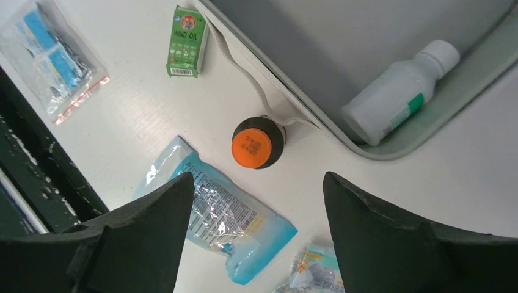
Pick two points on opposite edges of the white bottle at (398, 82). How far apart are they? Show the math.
Physical size: about 4.2 cm
Edge pixels: (387, 69), (419, 106)
Size in pixels = sqrt((419 - 387)^2 + (106 - 69)^2) = 49 px
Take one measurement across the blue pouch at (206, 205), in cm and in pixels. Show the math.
Physical size: about 17.1 cm
Edge pixels: (155, 161), (270, 259)
Size in pixels = sqrt((270 - 155)^2 + (259 - 161)^2) = 151 px
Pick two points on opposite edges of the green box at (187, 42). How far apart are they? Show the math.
Physical size: about 3.4 cm
Edge pixels: (170, 40), (204, 45)
Size in pixels = sqrt((204 - 170)^2 + (45 - 40)^2) = 34 px
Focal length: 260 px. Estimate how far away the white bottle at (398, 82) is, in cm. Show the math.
Depth = focal length * physical size / size in pixels = 260 * 4.2 / 49 = 22.3 cm
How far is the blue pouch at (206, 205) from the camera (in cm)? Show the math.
Depth = focal length * physical size / size in pixels = 260 * 17.1 / 151 = 29.4 cm
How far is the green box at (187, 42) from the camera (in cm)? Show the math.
Depth = focal length * physical size / size in pixels = 260 * 3.4 / 34 = 26.0 cm
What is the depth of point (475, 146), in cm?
25.9
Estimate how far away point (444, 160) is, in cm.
26.4
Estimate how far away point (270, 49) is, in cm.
27.0
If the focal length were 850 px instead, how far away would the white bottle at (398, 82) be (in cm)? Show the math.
Depth = focal length * physical size / size in pixels = 850 * 4.2 / 49 = 72.9 cm
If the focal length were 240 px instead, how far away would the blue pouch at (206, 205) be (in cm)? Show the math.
Depth = focal length * physical size / size in pixels = 240 * 17.1 / 151 = 27.2 cm
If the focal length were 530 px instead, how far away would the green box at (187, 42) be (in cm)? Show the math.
Depth = focal length * physical size / size in pixels = 530 * 3.4 / 34 = 53.0 cm
